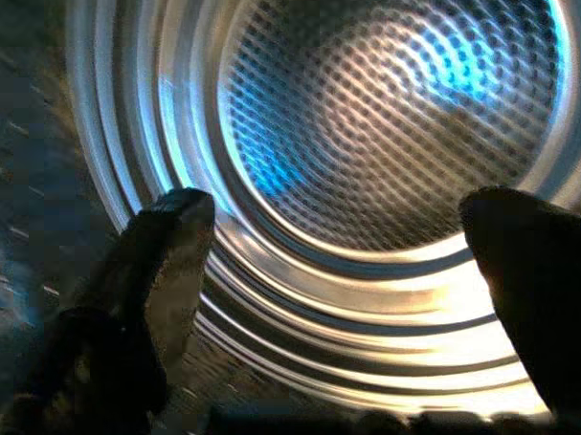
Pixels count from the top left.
| depth at pixel (x=189, y=95) (cm) | 43 |
| depth at pixel (x=18, y=120) (cm) | 39 |
| depth at pixel (x=289, y=258) (cm) | 44 |
| depth at pixel (x=220, y=88) (cm) | 43 |
| depth at pixel (x=276, y=243) (cm) | 45 |
| depth at pixel (x=271, y=63) (cm) | 40 |
